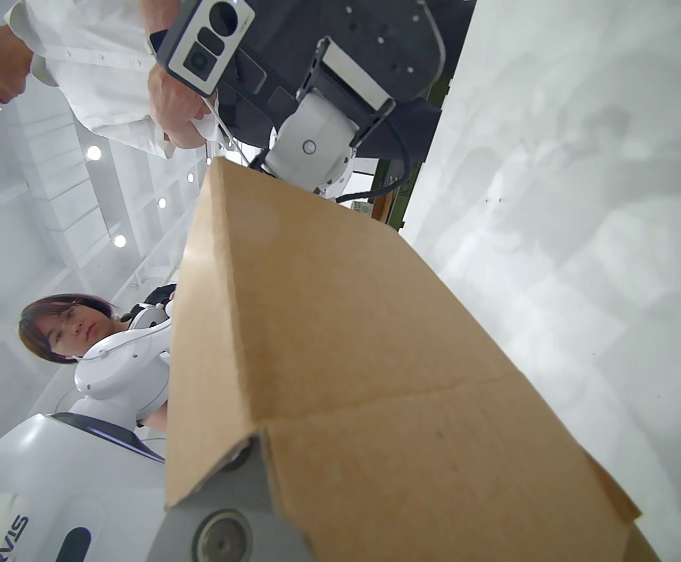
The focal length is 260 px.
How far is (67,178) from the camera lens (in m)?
3.316

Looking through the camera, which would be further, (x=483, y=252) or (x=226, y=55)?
(x=483, y=252)

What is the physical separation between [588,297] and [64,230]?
5.186m

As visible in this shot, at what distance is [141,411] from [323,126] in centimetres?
49.9

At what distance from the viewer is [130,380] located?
37.7 cm

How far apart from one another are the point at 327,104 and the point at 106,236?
5294 mm

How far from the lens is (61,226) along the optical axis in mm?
3350

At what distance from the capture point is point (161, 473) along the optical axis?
0.298 meters

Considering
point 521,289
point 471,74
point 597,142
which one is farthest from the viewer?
point 471,74

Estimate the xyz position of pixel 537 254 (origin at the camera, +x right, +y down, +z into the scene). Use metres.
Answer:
(0.217, -0.015, 0.253)

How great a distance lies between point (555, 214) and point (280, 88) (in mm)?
284

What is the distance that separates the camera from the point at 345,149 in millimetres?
161

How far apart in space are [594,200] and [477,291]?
6.69 inches

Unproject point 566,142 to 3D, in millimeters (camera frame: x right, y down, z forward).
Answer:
(226, -121, 222)

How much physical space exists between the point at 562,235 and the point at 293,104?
0.917ft

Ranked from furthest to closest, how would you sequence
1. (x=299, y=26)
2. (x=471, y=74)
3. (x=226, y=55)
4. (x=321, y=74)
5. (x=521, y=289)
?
1. (x=299, y=26)
2. (x=471, y=74)
3. (x=521, y=289)
4. (x=226, y=55)
5. (x=321, y=74)

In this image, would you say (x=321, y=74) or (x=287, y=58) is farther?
(x=287, y=58)

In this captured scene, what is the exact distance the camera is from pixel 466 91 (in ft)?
1.202

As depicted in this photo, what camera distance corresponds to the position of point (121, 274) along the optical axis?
4252 mm

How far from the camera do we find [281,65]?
0.476 meters

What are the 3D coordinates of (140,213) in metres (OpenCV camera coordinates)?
(-3.384, -0.994, 4.367)

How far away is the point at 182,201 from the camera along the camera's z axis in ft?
16.855

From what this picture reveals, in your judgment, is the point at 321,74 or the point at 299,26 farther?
the point at 299,26
